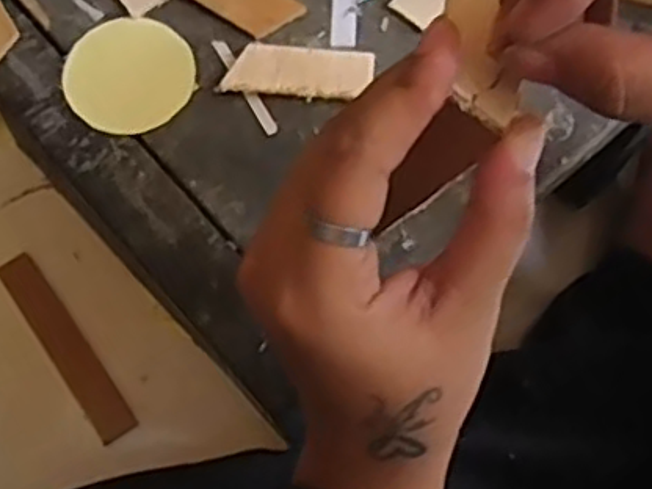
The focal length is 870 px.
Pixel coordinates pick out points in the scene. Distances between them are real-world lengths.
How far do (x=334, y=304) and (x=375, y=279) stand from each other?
0.015 m

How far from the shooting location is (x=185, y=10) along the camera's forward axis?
37.7 cm

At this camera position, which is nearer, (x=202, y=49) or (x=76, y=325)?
(x=202, y=49)

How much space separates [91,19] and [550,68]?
0.245 meters

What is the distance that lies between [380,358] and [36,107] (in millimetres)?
216

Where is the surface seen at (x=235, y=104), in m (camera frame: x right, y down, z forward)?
(-0.038, -0.058, 0.364)

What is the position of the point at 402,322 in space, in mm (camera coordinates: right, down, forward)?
(19, 20, 223)

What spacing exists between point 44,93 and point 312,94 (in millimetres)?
114

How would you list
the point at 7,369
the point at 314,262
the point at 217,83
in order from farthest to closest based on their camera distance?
1. the point at 7,369
2. the point at 217,83
3. the point at 314,262

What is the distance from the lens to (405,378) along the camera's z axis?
0.738 ft

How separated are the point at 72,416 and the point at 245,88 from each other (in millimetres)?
259

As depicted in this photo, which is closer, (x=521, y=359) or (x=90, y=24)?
(x=90, y=24)

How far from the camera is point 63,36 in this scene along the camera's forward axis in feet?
1.232

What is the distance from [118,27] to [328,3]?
3.57 inches

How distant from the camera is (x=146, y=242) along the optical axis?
345 mm

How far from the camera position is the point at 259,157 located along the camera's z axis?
0.356 metres

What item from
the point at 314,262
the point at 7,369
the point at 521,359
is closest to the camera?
the point at 314,262

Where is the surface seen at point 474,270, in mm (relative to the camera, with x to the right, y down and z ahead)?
(38, 7, 225)

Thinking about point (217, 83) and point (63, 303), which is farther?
point (63, 303)

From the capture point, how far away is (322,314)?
0.689 feet

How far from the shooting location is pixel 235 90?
364mm

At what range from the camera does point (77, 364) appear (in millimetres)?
533

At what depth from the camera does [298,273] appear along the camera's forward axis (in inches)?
8.25
